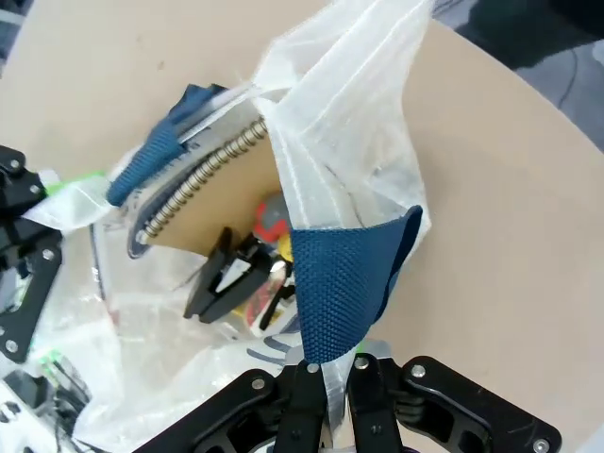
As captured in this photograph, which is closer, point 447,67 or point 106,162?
point 447,67

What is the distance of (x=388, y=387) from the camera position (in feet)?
0.296

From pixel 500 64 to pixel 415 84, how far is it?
105mm

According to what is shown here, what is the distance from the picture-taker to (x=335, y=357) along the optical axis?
0.306ft

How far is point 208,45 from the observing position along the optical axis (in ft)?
1.101

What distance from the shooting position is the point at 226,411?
0.081m

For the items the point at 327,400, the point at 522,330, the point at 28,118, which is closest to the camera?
the point at 327,400

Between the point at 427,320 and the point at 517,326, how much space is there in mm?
118

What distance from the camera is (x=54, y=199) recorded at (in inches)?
5.26

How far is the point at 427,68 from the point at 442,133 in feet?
0.232

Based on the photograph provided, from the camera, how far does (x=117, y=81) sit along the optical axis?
1.176 feet

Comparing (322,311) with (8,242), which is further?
(8,242)

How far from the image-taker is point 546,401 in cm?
34.5

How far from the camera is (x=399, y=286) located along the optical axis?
35.2 cm

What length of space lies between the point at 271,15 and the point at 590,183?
416 mm

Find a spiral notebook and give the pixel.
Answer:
(218, 198)

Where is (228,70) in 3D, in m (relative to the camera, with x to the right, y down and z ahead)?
(-0.081, -0.179, 0.338)

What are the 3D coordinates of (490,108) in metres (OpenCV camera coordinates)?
(0.198, -0.133, 0.305)
